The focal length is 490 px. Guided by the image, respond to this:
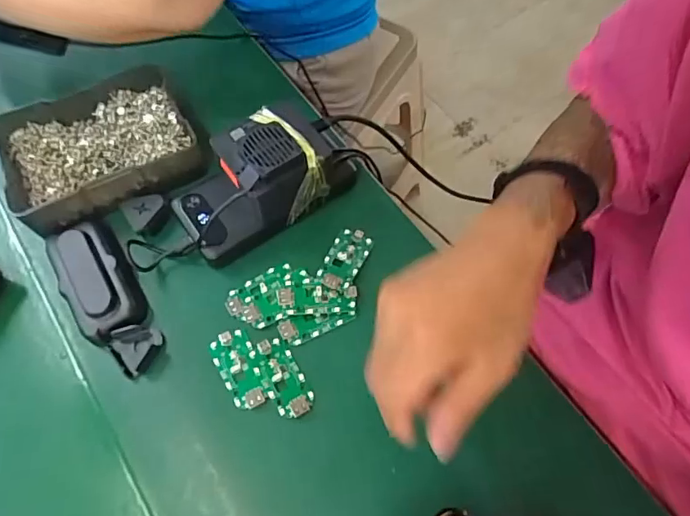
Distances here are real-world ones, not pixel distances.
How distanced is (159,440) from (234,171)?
0.211 metres

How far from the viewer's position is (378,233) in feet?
1.441

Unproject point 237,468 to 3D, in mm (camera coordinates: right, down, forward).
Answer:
(-79, 154, 358)

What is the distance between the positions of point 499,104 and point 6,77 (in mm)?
1195

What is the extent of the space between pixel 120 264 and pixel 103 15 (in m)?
0.209

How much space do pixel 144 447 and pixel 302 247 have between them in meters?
0.198

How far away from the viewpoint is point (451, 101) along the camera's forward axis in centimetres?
139.6

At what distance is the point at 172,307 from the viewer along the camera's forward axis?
0.411 meters

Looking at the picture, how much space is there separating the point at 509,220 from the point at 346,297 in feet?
0.506

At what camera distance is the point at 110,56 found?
0.503m

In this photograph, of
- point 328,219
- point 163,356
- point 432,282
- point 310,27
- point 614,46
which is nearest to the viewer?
point 432,282

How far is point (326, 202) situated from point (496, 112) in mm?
1076

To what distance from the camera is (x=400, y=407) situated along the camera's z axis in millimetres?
265

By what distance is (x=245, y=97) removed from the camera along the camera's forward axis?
55.5cm

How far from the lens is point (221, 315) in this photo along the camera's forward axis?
1.321 feet

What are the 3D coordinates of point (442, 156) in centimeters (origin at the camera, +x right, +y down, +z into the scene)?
(26.3, -27.4, 131.8)

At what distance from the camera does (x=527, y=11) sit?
1479 mm

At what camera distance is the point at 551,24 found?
4.878 ft

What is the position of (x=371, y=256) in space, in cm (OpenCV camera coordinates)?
(2.3, -0.1, 42.8)

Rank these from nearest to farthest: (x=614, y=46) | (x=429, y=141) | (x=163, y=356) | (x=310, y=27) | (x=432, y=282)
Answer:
(x=432, y=282)
(x=614, y=46)
(x=163, y=356)
(x=310, y=27)
(x=429, y=141)

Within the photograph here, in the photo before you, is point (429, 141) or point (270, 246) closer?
point (270, 246)

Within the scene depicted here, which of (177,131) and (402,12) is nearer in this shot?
(177,131)
